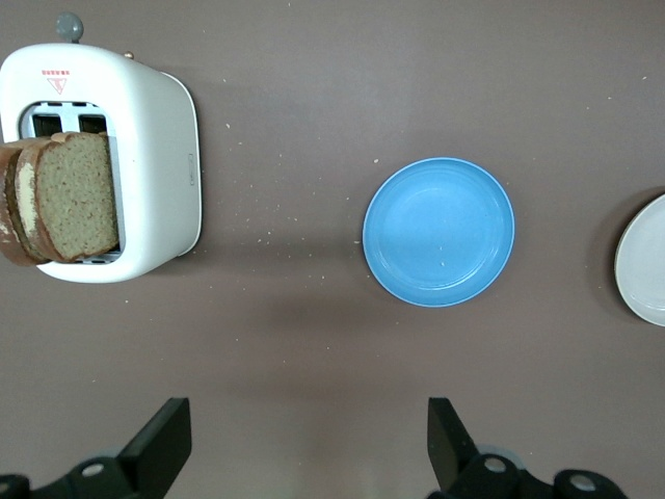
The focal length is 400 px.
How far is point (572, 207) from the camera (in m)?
0.54
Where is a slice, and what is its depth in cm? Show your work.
Pixel: (63, 174)
Opposite edges: (58, 133), (72, 261)
Apparent size = sqrt((72 - 58)^2 + (261 - 133)^2) = 129 px
True size ≈ 10.7 cm
Distance from the camera = focal length * true size / apparent size = 400 * 10.7 / 129 = 33.2 cm
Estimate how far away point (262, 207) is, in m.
0.54
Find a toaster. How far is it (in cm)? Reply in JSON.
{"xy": [58, 87], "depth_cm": 35.5}
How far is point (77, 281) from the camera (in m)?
0.40
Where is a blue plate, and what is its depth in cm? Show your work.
Pixel: (440, 220)
Opposite edges: (364, 232), (513, 232)
Apparent size = 513 - 364 = 149 px
True size ≈ 19.6 cm
Distance from the camera = focal length * true size / apparent size = 400 * 19.6 / 149 = 52.6 cm
